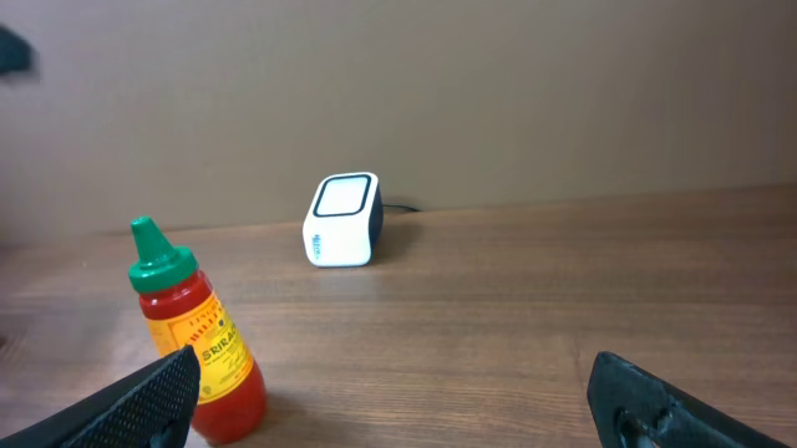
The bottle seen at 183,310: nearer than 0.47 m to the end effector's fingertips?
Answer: Yep
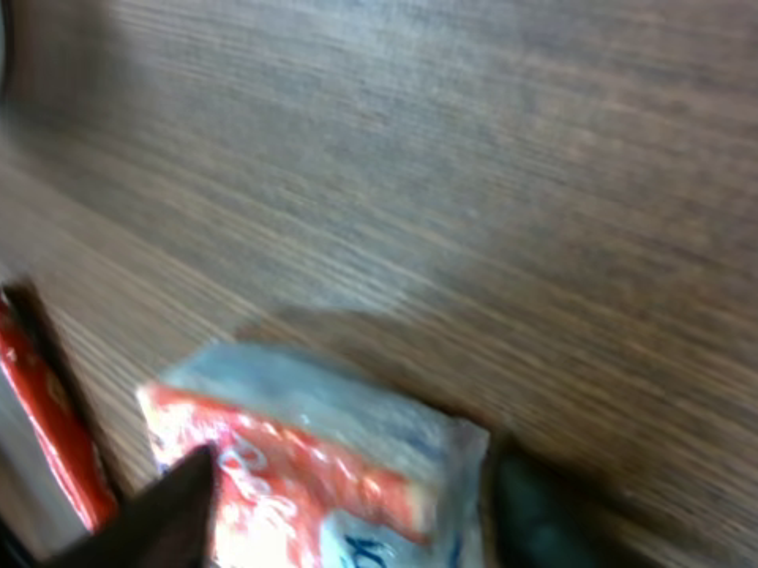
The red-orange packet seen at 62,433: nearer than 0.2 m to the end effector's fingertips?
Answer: Yep
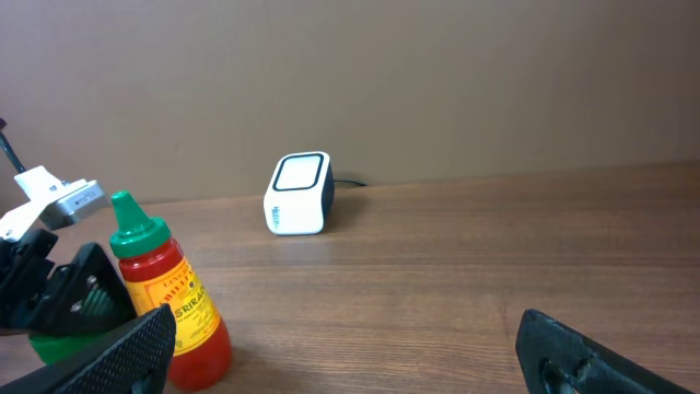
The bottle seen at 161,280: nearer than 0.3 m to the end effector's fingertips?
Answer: Yep
